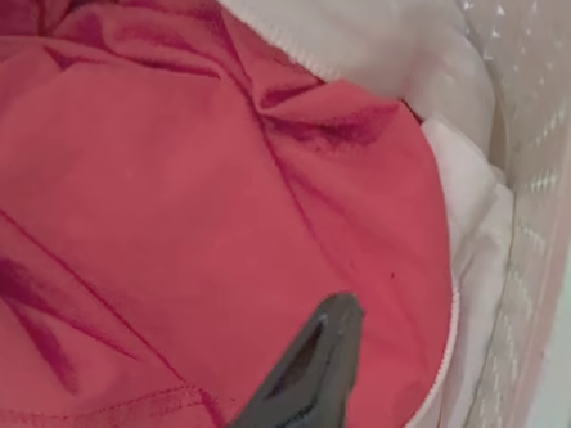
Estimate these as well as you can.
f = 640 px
what is distance of the point at <244, 43> to the camera
Roughly is fine. 0.18 m, roughly.
what is distance of the point at <349, 36> to the camera
Roughly is fine. 0.17 m, roughly.
what is distance of the point at <221, 319> to the camera
Roughly is fine. 0.18 m, roughly.
what is distance of the point at <248, 152> to the camera
Roughly is fine. 0.17 m, roughly.
what is distance of the point at <217, 337> to the camera
Roughly is fine. 0.18 m, roughly.
what is distance of the point at <347, 72> to the camera
Roughly is fine. 0.17 m, roughly.
Find the depth of the point at <30, 57>. Roughly is fine. 0.19 m, roughly.
Between the point at <30, 57> and the point at <248, 152>, how far is it? Roughly is fine. Roughly 0.07 m in a straight line.
